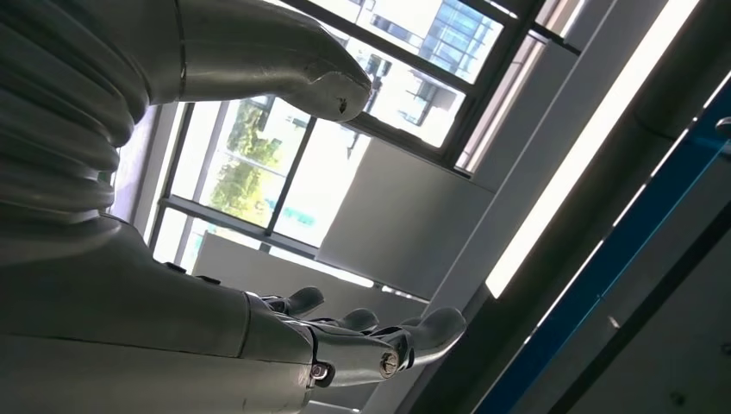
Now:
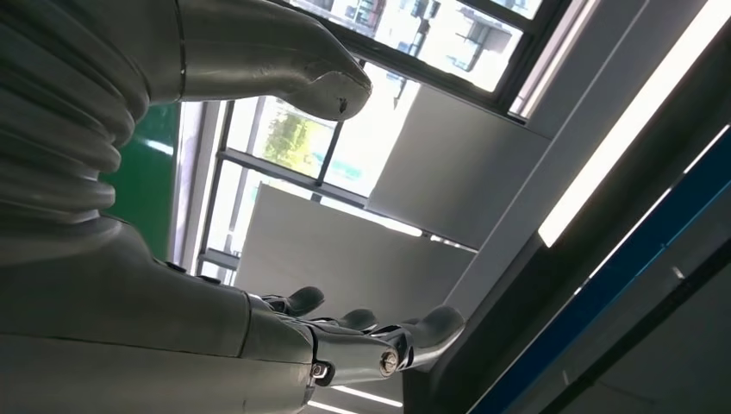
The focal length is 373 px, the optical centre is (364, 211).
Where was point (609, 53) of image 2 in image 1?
[542, 117]
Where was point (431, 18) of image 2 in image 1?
[383, 76]
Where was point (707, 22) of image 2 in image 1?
[617, 97]
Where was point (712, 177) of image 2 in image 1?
[635, 232]
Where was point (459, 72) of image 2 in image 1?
[408, 128]
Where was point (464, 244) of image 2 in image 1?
[415, 295]
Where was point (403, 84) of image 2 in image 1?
[357, 136]
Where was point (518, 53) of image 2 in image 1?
[462, 112]
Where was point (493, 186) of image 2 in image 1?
[443, 236]
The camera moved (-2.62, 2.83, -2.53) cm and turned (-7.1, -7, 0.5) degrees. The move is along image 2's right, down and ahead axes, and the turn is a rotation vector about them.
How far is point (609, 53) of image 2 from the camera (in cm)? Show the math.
In image 1: (542, 117)
Lens distortion: small
Corrected for the turn = (542, 117) rotated by (7.1, 7, -0.5) degrees = (610, 55)
Shift in y = 55 - 53 = 2 px, too small to triangulate
Depth by eye ≈ 242.2 cm
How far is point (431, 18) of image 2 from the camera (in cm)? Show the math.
In image 1: (383, 76)
Lens distortion: small
Corrected for the turn = (383, 76) rotated by (7.1, 7, -0.5) degrees = (430, 18)
Shift in x = 430 - 431 = -1 px, too small to triangulate
Depth by eye ≈ 251.1 cm
